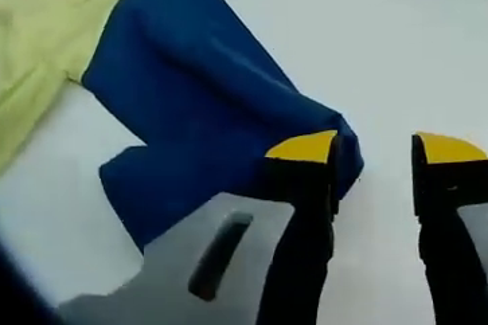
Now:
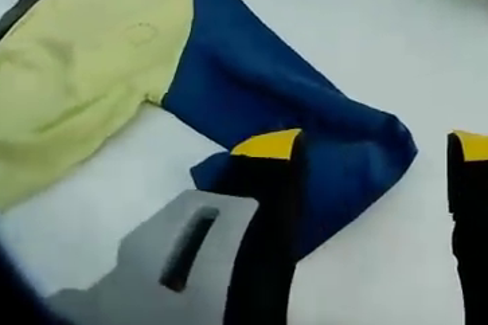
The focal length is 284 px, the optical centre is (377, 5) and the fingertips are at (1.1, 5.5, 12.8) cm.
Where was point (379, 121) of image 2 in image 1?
[322, 118]
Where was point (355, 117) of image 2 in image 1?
[295, 111]
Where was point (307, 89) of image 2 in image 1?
[244, 69]
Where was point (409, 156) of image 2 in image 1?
[356, 164]
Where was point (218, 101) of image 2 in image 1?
[140, 79]
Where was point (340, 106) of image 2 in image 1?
[280, 96]
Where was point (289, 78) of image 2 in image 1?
[226, 53]
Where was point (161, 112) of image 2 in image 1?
[82, 92]
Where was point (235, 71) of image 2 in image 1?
[162, 41]
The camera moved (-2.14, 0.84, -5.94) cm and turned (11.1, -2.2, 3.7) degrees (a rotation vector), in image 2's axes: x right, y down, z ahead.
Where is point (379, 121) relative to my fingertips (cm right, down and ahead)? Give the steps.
In image 1: (322, 118)
Lens distortion: small
With the camera's turn undone = (322, 118) rotated by (-11.1, 2.2, -3.7) degrees = (338, 190)
Shift in y = 190 − 121 = 69 px
Pixels from centre = 190 − 5 = 185 px
Depth = (focal length × move down − pixels from centre × move ahead) ÷ shift = (284 × 0.84 − 185 × (-5.94)) ÷ 69 = (238.56 − (-1098.9)) ÷ 69 = 1337.46 ÷ 69 = 19.4 cm
Right of the camera ≈ 0.1 cm
Down from the camera ≈ 8.4 cm
Offset = (right, down, depth) − fingertips = (0.1, 8.4, 19.4) − (1.1, 5.5, 12.8) = (-1.0, 2.9, 6.6) cm
Between the fingers? no
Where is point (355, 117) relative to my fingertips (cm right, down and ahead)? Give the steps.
In image 1: (295, 111)
Lens distortion: large, but it mostly cancels out here
With the camera's turn undone = (295, 111) rotated by (-11.1, 2.2, -3.7) degrees = (309, 183)
Shift in y = 183 − 117 = 66 px
Pixels from centre = 183 − 5 = 178 px
Depth = (focal length × move down − pixels from centre × move ahead) ÷ shift = (284 × 0.84 − 178 × (-5.94)) ÷ 66 = (238.56 − (-1057.32)) ÷ 66 = 1295.88 ÷ 66 = 19.6 cm
Right of the camera ≈ -1.6 cm
Down from the camera ≈ 8.3 cm
Offset = (right, down, depth) − fingertips = (-1.6, 8.3, 19.6) − (1.1, 5.5, 12.8) = (-2.7, 2.8, 6.8) cm
Between the fingers? no
